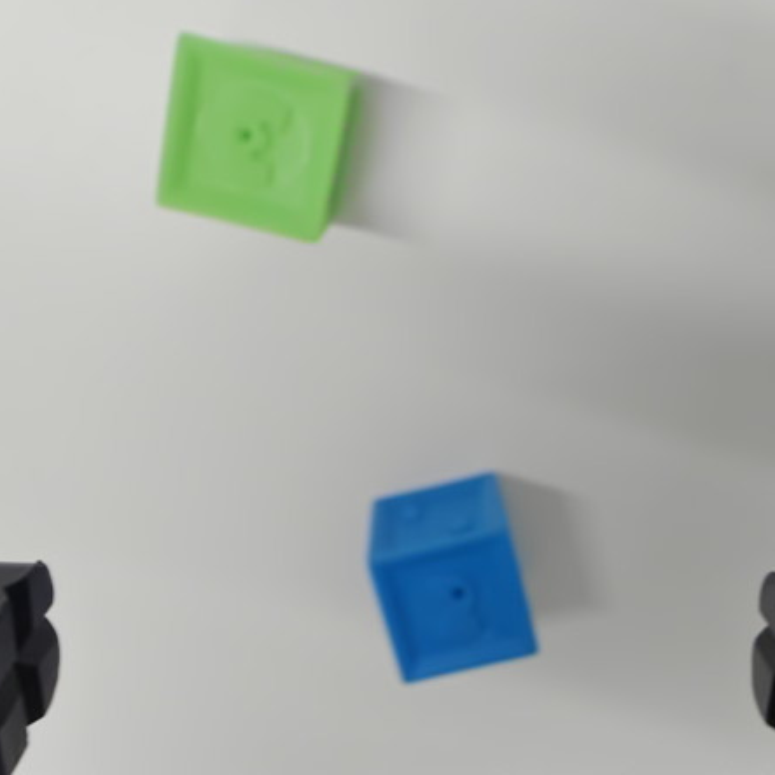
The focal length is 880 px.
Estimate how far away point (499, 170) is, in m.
0.337
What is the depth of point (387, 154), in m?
0.336
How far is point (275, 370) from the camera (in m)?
0.358
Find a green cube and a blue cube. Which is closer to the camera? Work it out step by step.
Green cube: pixel (258, 119), depth ≈ 28.6 cm
Blue cube: pixel (443, 565), depth ≈ 32.3 cm
Compare the depths: 28.6 < 32.3
Closer to the camera: green cube
